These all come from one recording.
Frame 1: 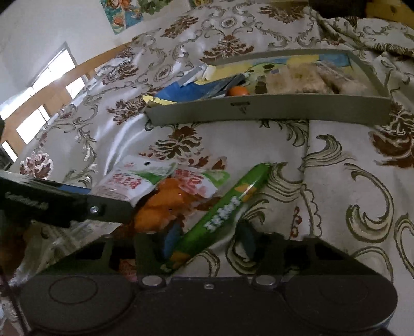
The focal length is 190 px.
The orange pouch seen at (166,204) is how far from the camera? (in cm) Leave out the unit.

16.1

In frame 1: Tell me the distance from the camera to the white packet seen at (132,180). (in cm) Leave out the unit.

19.7

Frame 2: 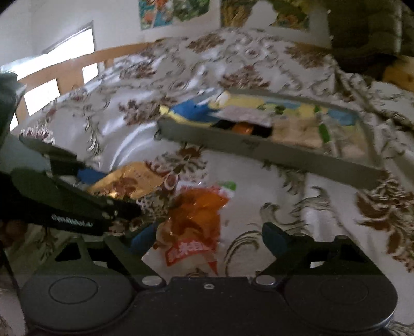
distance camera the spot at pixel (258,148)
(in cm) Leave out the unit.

24.8

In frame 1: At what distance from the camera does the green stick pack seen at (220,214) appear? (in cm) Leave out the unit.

15.2

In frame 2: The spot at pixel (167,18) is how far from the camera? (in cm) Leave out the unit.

91.0

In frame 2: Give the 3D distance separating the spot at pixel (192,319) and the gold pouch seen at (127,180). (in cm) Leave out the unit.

19.9

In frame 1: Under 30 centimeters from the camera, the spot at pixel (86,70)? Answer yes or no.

No

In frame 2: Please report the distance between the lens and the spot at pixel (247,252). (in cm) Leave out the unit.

16.7

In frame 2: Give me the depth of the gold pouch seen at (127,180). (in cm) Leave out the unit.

21.3

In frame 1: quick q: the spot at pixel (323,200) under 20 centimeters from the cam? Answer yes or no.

Yes

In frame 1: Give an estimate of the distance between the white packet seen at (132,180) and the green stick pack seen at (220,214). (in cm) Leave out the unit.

10.6

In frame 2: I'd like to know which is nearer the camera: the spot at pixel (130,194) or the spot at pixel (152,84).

spot at pixel (130,194)

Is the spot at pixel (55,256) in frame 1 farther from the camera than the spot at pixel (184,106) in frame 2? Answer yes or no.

No

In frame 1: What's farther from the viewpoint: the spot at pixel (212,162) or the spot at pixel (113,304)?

spot at pixel (212,162)

